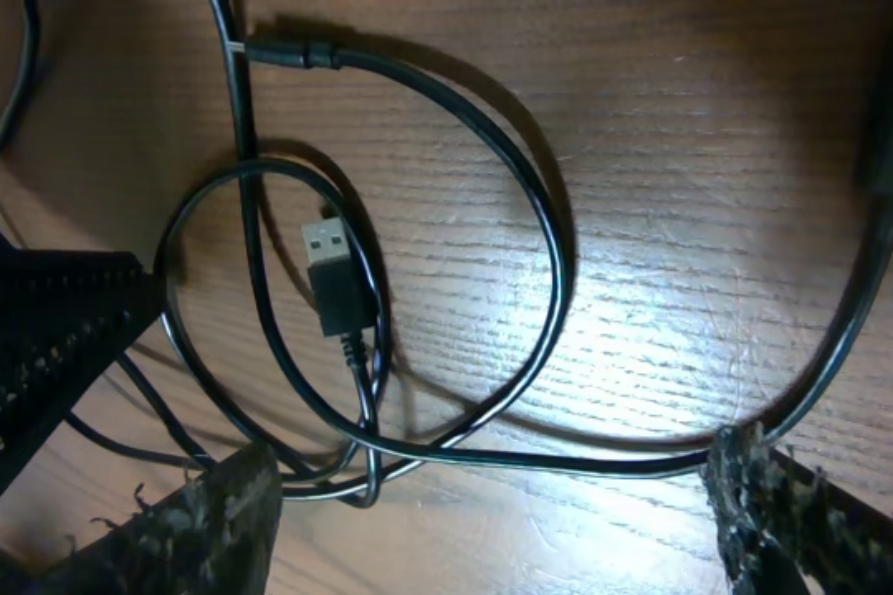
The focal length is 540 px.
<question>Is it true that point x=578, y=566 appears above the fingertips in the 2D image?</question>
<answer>No.</answer>
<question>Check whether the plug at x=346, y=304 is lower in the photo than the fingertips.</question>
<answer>No.</answer>
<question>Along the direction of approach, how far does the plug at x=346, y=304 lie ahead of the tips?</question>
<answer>It's 6.9 centimetres.</answer>
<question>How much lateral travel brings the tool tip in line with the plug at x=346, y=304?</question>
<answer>For the plug at x=346, y=304: 3.9 centimetres left.</answer>
